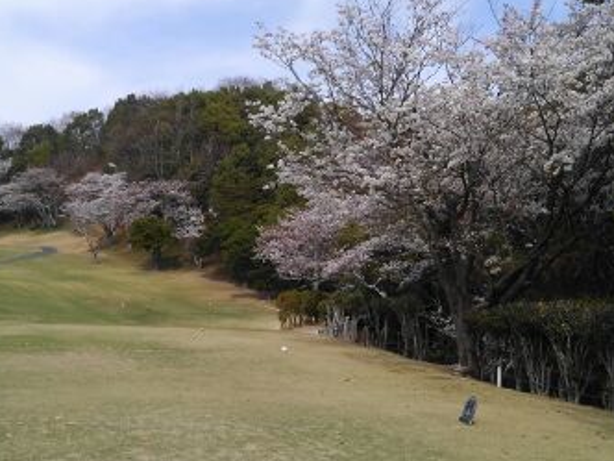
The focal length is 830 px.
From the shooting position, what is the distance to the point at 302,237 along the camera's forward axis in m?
39.9

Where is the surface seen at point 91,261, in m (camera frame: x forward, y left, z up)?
(62.54, 16.59, -2.44)

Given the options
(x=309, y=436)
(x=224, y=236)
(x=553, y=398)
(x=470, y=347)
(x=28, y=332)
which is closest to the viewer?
(x=309, y=436)

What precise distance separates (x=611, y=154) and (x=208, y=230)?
39.3m

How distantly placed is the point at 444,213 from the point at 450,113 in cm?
287

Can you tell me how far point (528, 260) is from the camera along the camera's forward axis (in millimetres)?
19966

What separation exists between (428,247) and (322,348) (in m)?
6.90

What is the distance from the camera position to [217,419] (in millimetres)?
11115

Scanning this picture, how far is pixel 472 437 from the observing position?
1107 centimetres

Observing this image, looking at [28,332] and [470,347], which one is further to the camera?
[28,332]

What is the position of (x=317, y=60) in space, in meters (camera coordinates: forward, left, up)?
(19.38, -0.23, 3.99)

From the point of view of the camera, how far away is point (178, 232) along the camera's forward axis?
199 ft

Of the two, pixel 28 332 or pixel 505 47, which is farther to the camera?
pixel 28 332

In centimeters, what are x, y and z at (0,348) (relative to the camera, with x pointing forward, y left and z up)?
(2057, 781, -304)

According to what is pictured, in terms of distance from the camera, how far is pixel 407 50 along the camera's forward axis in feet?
62.5

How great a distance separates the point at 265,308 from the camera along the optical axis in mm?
47442

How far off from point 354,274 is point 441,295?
3811 mm

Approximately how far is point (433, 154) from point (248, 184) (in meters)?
36.7

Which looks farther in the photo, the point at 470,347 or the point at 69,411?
the point at 470,347

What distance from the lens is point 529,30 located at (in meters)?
19.5

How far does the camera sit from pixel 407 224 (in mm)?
20613

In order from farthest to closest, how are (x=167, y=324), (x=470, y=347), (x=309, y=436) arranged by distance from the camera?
(x=167, y=324), (x=470, y=347), (x=309, y=436)

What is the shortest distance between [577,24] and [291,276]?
25.5 m
